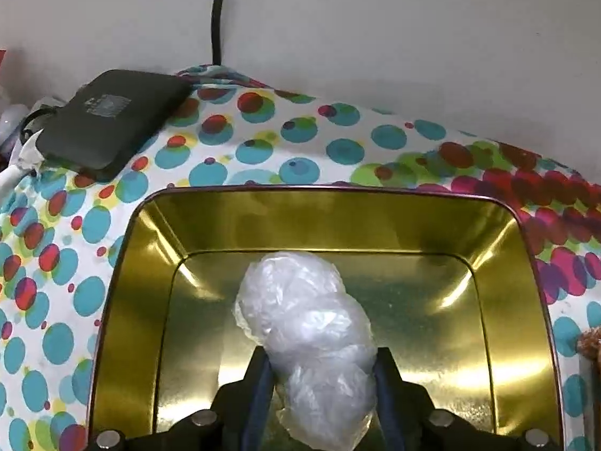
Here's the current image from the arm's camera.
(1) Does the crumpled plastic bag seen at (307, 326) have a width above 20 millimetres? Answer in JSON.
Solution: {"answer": true}
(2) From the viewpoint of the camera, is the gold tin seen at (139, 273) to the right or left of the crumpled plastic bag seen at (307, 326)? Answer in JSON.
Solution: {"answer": "left"}
